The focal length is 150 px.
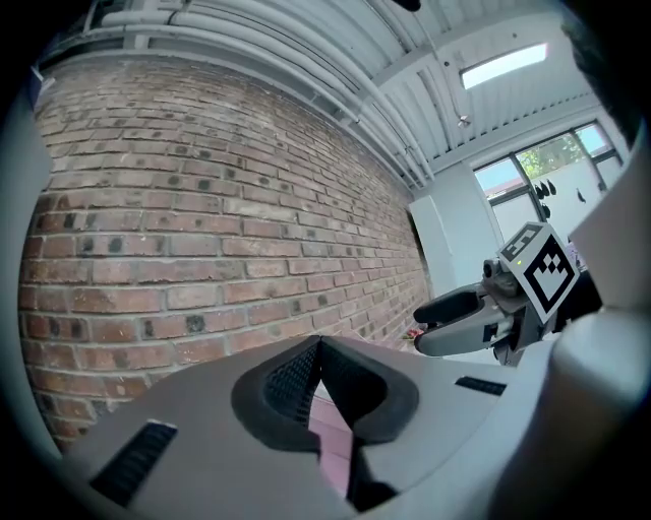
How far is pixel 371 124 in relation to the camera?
1101 mm

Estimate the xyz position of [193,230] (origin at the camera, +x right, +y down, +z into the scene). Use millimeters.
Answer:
(-304, -71, 295)

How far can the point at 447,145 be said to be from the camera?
1716 mm

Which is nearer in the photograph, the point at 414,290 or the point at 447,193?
the point at 414,290

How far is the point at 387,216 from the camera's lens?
43.88 inches

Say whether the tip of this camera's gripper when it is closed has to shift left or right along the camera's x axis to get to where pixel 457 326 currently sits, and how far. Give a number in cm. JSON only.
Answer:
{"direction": "right", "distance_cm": 12.2}

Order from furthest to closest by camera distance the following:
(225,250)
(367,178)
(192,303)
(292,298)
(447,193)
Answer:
1. (447,193)
2. (367,178)
3. (292,298)
4. (225,250)
5. (192,303)

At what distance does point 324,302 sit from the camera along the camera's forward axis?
1.658 ft

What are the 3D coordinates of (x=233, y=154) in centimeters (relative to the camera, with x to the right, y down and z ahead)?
(-29.3, -34.4, 39.9)

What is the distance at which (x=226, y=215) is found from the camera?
1.167 feet

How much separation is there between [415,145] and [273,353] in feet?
6.975

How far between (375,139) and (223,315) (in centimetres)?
180.4

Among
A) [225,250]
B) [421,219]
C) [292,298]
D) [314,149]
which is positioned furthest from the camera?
[421,219]

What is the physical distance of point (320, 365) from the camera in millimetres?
95

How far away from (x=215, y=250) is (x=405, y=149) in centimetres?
209.6

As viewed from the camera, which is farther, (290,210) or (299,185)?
(299,185)

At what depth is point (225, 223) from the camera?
0.351 metres

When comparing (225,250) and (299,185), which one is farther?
(299,185)

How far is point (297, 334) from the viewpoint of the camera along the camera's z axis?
407 millimetres

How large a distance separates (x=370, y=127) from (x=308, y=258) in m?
1.473

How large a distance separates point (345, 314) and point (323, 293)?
129 millimetres

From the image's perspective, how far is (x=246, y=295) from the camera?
348 mm

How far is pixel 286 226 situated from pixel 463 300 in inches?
18.39

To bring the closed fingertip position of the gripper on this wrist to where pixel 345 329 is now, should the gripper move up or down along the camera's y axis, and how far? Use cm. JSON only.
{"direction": "down", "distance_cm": 20.1}

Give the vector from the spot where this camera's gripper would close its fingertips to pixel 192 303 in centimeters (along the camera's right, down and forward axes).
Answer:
(-28.6, 3.8, 15.3)

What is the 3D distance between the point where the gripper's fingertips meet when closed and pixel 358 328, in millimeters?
539

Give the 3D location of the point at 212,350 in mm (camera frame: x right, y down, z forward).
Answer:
(-241, 197, 261)
